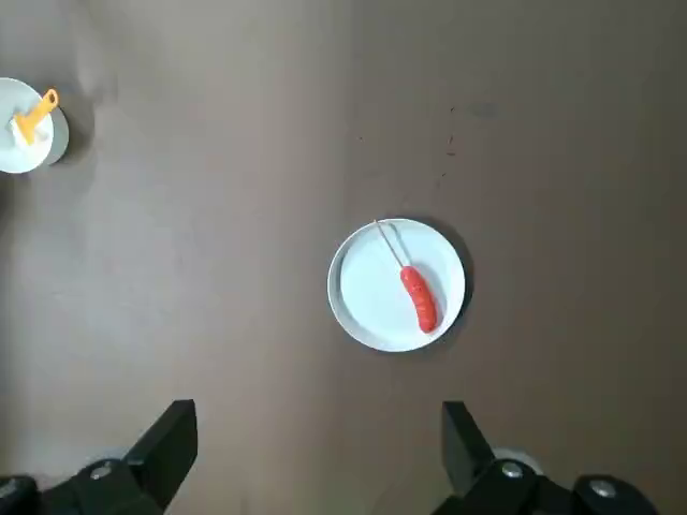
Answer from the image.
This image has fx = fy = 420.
Checking: how far is point (76, 24) from my camera right now (cm)?
55.3 cm
Please report the distance between the lens and point (172, 487). Give it in cm.
12.0 cm
How far is point (587, 118) from me, looking through this camera (cm)?
51.8 cm
From the camera, how far is point (603, 171) (cm)?
52.7 cm
Is point (355, 255) at less than 40 cm from the camera?
no
I'd like to know the distance between point (76, 24) and point (184, 192). Give it in cm.
26.1 cm
